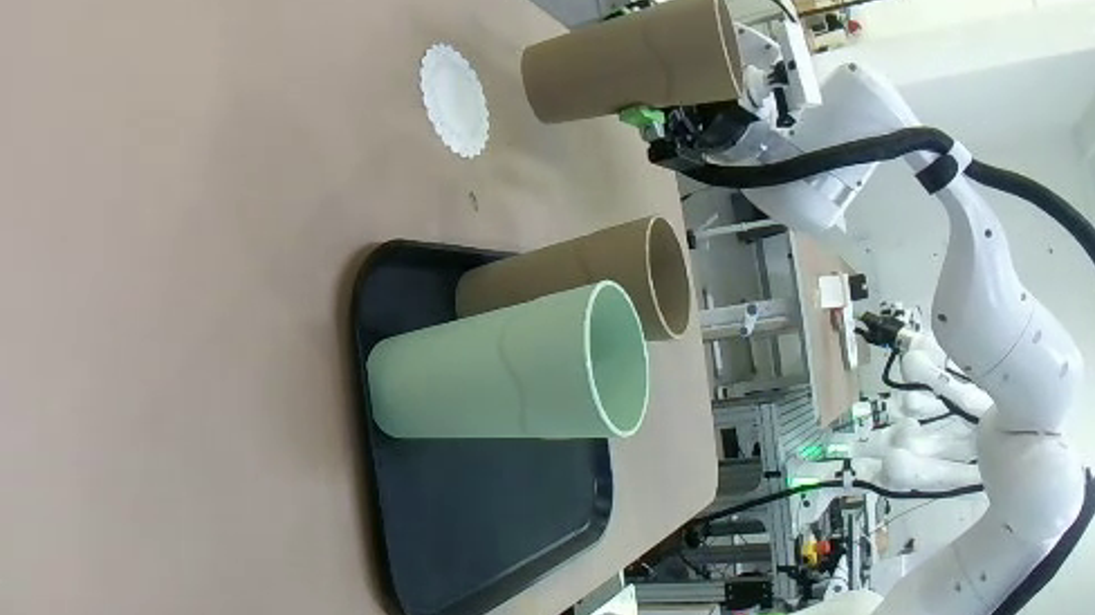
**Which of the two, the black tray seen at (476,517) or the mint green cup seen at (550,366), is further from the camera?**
black tray

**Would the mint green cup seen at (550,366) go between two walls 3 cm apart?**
No.

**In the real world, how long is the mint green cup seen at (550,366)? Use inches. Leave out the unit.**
6.7

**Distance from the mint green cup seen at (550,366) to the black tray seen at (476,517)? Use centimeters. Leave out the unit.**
20.4

